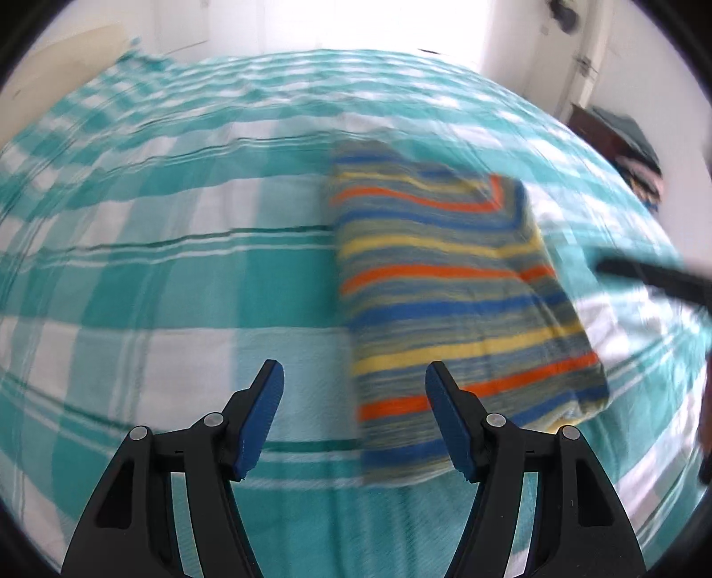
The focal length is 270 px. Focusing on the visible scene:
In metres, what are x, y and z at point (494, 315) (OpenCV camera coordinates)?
(0.101, 0.015, 0.177)

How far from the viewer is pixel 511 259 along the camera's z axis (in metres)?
0.204

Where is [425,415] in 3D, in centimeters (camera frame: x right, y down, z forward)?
(4.1, 6.8, 13.9)

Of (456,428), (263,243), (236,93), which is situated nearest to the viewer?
(456,428)

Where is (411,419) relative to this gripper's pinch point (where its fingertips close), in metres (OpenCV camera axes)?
(0.033, 0.035, 0.007)

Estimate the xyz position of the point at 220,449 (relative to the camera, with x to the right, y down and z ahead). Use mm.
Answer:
(-38, 45, 63)

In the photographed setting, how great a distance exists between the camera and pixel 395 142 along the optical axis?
0.998 feet

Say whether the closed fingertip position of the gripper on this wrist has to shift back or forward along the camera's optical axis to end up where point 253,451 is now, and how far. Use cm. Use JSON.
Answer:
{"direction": "back", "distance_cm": 5.9}

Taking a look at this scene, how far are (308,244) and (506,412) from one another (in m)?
0.187

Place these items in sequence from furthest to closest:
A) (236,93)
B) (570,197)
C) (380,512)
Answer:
1. (236,93)
2. (570,197)
3. (380,512)

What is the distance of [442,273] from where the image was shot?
0.179 metres

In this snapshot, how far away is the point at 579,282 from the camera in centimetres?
20.2

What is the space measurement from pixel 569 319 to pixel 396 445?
0.566 feet

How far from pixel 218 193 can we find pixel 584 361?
14.56 inches

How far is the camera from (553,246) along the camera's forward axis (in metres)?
0.225

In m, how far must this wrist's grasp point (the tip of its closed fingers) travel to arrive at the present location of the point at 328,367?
0.031

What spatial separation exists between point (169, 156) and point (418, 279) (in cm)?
37.7

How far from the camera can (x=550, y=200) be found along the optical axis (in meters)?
0.267

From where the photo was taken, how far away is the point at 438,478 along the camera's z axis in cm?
12.3

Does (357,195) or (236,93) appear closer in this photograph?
(357,195)

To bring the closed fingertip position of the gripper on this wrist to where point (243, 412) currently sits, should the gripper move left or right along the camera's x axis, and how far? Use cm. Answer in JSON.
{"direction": "left", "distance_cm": 3.4}

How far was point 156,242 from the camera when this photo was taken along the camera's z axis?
0.207m

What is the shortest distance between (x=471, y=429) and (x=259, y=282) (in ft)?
0.547

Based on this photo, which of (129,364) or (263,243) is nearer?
(129,364)

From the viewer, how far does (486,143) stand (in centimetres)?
33.3

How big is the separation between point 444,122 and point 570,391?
417 mm
